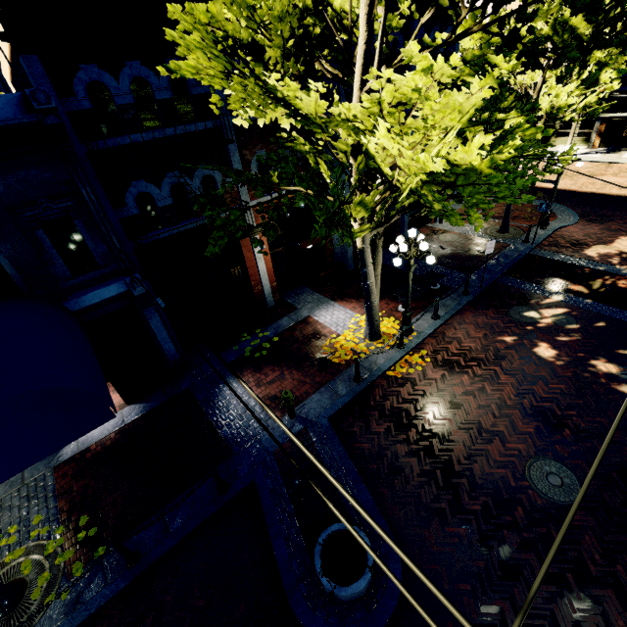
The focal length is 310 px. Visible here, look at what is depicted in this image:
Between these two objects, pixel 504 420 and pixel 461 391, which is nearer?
pixel 504 420

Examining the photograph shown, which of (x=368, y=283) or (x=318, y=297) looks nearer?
(x=368, y=283)

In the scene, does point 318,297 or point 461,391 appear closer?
point 461,391

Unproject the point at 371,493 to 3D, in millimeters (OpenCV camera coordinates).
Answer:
(1278, 3942, 6875)

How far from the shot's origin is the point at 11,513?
7332 mm

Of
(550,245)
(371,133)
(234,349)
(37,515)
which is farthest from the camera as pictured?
(550,245)

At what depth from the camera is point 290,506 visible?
6.71m

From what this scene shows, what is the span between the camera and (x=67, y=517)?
23.4 feet

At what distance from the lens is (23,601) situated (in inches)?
234

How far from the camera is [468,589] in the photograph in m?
5.43

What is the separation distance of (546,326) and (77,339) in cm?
1312

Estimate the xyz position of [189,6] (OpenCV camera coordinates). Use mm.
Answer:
(-1915, -4745, 4844)

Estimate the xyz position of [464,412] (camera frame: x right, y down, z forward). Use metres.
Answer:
(3.95, 2.59, 8.18)

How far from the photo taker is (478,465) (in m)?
7.07

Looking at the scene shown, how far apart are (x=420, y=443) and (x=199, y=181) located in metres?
9.62

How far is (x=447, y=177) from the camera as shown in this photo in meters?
5.60

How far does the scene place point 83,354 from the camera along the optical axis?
599 cm

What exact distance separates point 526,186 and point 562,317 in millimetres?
7850

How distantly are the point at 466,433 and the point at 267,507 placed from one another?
501 centimetres

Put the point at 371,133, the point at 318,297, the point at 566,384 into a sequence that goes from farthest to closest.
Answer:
the point at 318,297
the point at 566,384
the point at 371,133

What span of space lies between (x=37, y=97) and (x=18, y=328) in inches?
165

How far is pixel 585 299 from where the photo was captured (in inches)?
443

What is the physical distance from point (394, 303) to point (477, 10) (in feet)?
28.8
